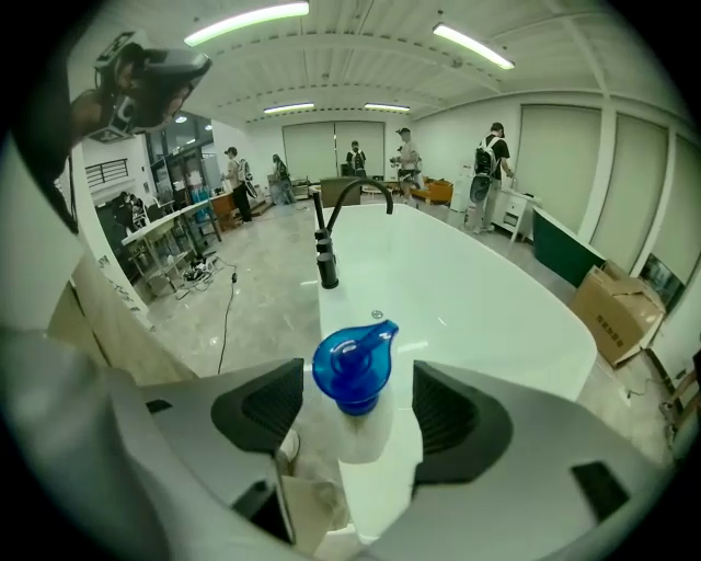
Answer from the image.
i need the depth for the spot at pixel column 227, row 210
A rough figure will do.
roughly 2.8 m
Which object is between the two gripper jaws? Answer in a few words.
A shiny blue object with a spout
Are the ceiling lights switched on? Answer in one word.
Yes
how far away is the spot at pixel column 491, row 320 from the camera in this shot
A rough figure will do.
roughly 0.6 m
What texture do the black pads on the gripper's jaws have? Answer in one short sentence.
They have a ridged texture on their inner edges.
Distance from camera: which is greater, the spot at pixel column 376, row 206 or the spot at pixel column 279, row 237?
the spot at pixel column 279, row 237
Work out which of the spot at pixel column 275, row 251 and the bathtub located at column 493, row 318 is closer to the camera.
the bathtub located at column 493, row 318
